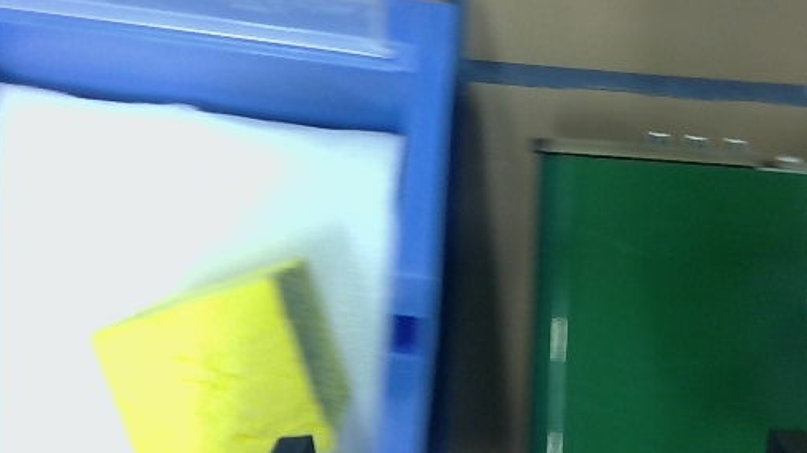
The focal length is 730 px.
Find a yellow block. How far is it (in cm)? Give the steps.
Location: (222, 369)
Endpoints: (123, 420), (333, 348)
Apparent size = √((333 - 123)² + (420 - 348)²) = 222 px
Actual size ≈ 7.4 cm
Depth = focal length × actual size / apparent size = 730 × 7.4 / 222 = 24.3 cm
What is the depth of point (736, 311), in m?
0.261
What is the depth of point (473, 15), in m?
0.325
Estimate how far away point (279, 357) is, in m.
0.233
